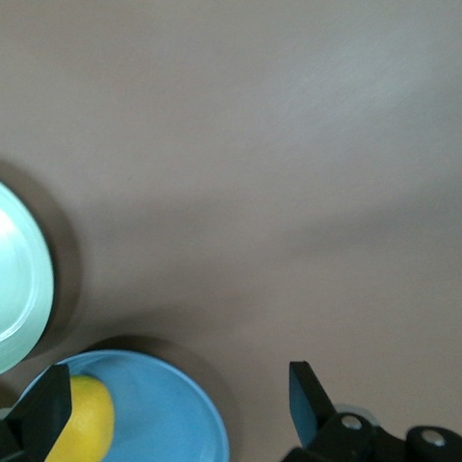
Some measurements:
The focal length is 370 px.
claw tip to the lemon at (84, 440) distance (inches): 7
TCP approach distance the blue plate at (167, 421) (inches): 6
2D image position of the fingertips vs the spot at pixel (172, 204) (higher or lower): lower
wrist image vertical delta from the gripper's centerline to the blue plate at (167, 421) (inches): down 5
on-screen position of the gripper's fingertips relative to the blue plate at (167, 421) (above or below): above
